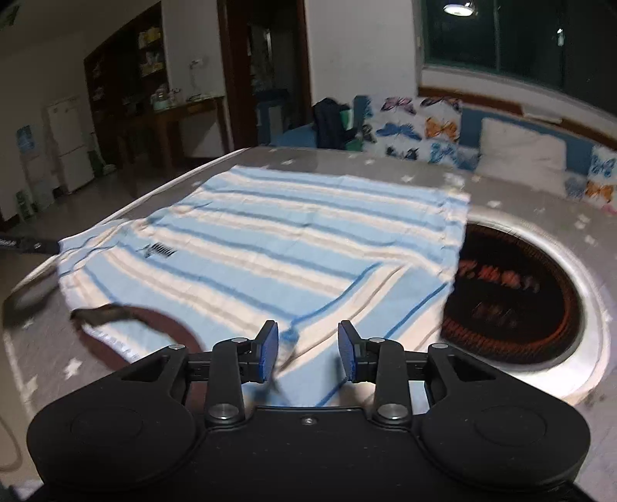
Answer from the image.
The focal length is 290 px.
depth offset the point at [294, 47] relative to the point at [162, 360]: 3.08 meters
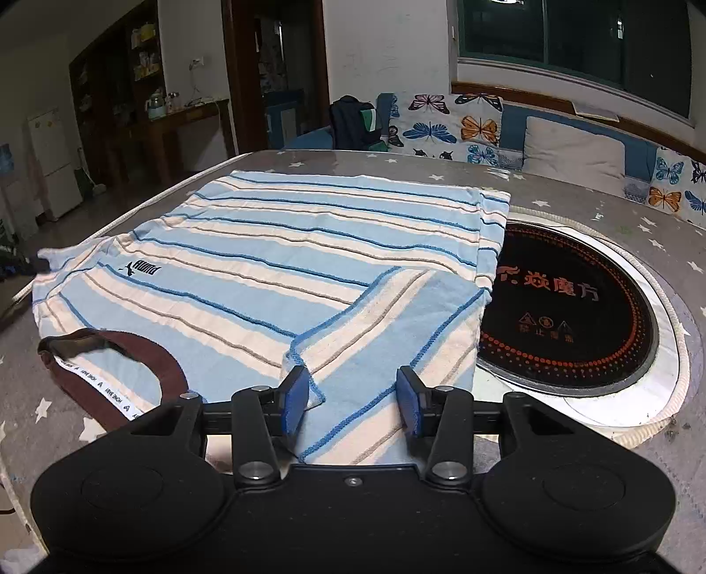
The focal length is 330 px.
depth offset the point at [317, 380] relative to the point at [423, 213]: -0.17 meters
